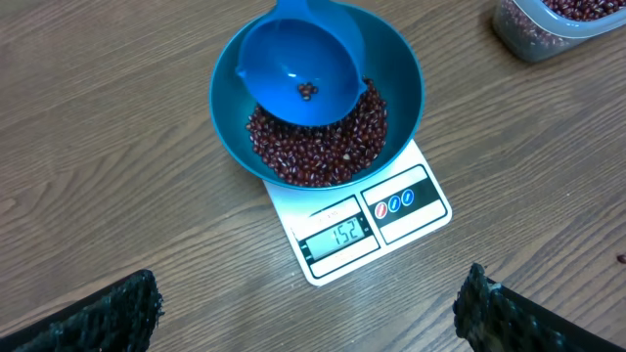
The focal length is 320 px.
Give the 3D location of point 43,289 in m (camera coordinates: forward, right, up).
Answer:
(0.306, -0.264, -0.110)

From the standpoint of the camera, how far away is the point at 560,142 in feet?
1.098

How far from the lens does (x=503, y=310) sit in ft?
0.253

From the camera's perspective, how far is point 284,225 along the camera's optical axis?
300mm

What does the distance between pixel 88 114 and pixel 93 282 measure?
0.188 m

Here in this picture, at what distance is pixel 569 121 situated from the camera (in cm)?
34.2

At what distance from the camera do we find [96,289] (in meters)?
0.305

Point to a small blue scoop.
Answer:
(292, 59)

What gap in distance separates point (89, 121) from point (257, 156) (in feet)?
0.731

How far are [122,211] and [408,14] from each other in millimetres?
400

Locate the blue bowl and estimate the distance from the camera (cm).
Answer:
(397, 67), 27.3 cm

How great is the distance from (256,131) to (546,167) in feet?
0.978

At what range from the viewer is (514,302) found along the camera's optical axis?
0.244 ft

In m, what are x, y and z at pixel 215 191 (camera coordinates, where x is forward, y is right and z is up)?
(0.331, -0.103, -0.015)

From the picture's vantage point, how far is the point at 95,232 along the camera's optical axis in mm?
322

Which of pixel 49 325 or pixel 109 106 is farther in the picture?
pixel 109 106

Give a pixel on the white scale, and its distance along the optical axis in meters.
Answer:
(416, 211), 0.302 meters

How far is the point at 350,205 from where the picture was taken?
0.302 metres

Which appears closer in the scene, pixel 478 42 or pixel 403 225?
pixel 403 225

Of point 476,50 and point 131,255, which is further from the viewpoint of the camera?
point 476,50
